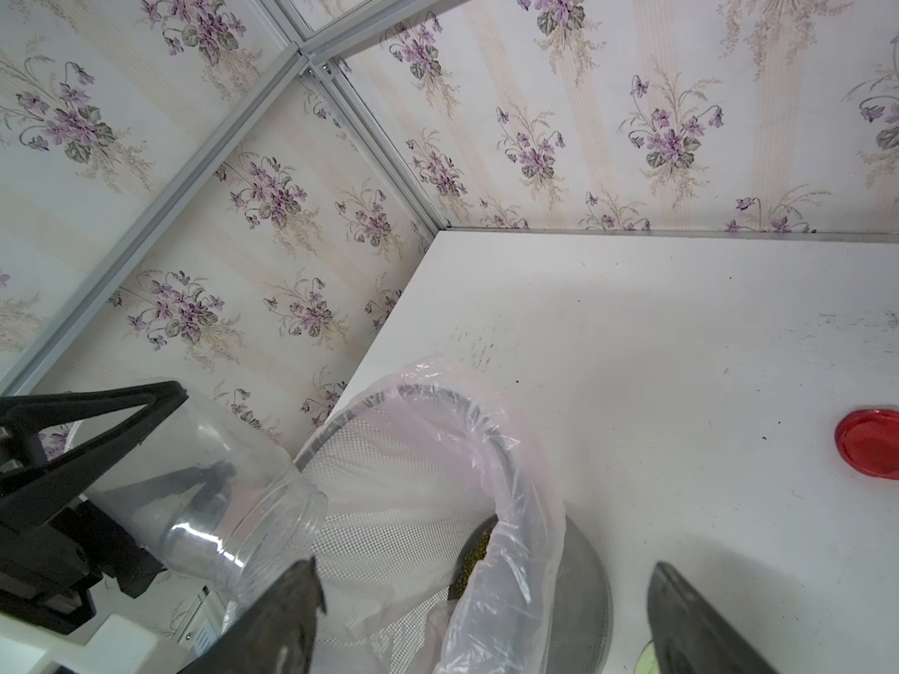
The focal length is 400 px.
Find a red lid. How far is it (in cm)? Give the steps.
Position in the image: (886, 443)
Edge pixels: (880, 477), (892, 410)
Span in the image = sqrt((892 - 880)**2 + (477 - 410)**2) = 68 px
True span ~ 6.0 cm
Distance = focal length * true span / span in the image = 400 * 6.0 / 68 = 35.3 cm
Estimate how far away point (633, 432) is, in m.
0.483
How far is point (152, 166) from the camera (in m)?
0.558
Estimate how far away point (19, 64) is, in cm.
45.6
